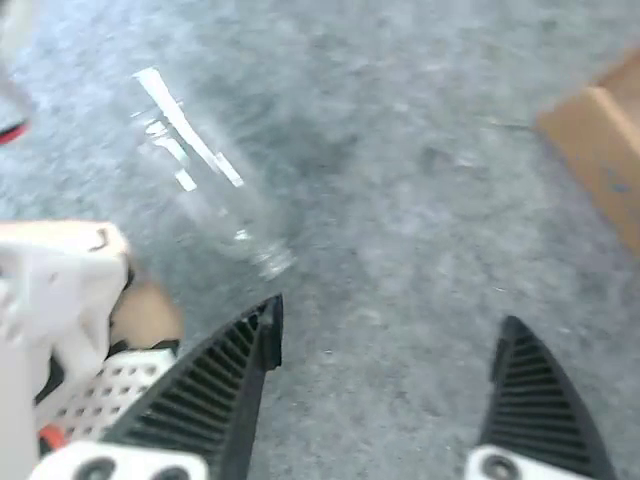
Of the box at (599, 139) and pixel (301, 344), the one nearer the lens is the box at (599, 139).
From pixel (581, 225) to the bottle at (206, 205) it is 20 centimetres.
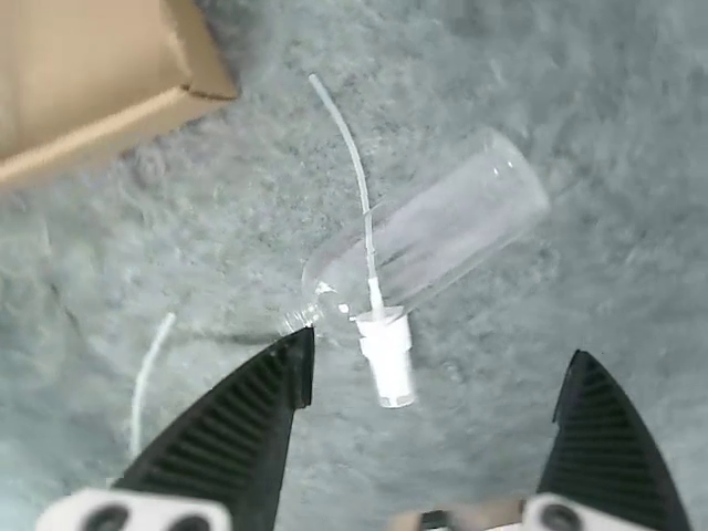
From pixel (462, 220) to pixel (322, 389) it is 11 centimetres.
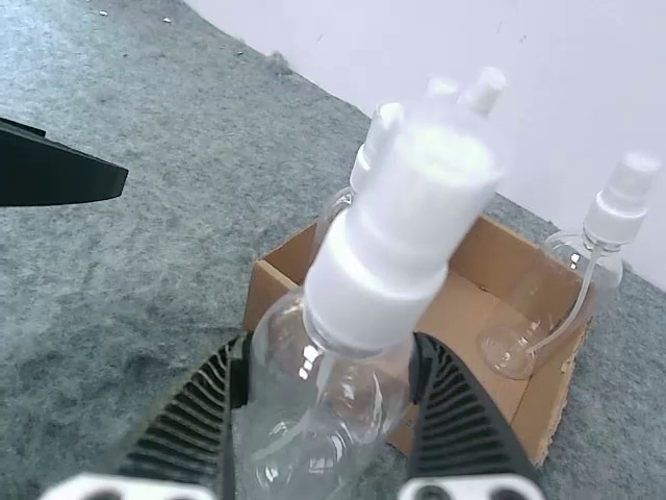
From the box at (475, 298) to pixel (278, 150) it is 20 centimetres.
